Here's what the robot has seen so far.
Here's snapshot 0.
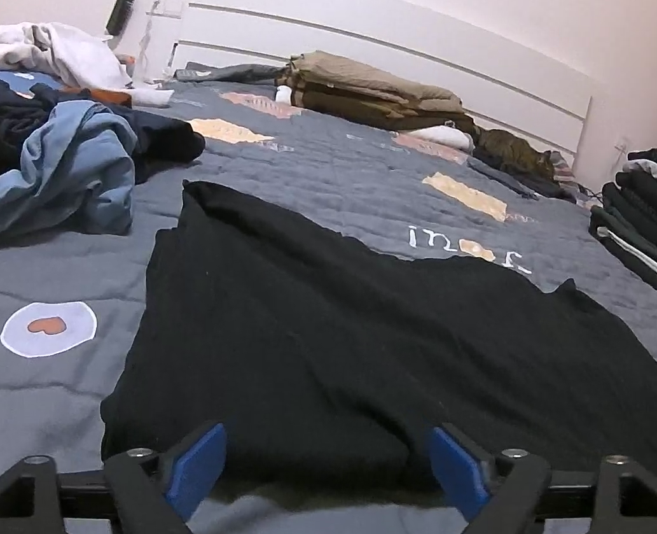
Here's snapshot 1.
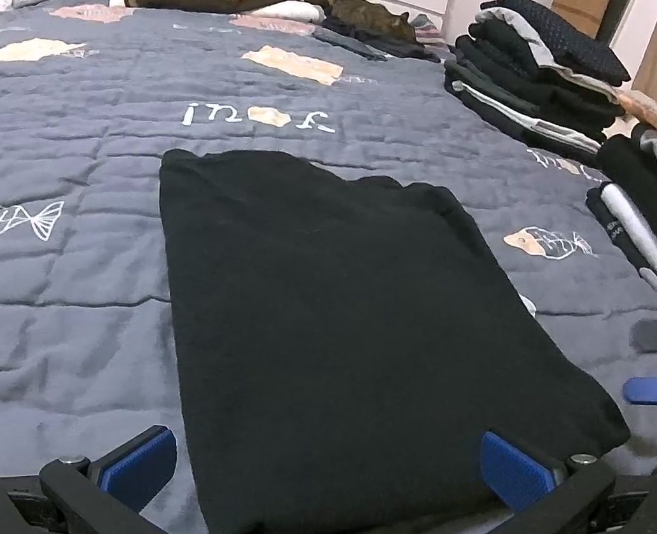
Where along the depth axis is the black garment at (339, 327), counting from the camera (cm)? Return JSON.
{"result_cm": 26.8}
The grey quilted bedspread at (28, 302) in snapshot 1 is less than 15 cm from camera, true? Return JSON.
{"result": false}
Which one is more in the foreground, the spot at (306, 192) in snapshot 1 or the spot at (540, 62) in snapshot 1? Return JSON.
{"result": "spot at (306, 192) in snapshot 1"}
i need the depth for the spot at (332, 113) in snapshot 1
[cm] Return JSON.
{"result_cm": 67.4}
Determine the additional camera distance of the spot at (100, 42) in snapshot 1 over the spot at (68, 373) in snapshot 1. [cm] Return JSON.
{"result_cm": 61.7}
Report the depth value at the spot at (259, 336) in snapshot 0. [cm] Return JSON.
{"result_cm": 29.2}
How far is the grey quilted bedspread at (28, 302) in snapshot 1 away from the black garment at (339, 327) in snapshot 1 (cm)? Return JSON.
{"result_cm": 19.7}
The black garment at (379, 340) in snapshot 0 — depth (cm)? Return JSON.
{"result_cm": 34.6}
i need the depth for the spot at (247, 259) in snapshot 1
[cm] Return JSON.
{"result_cm": 30.2}
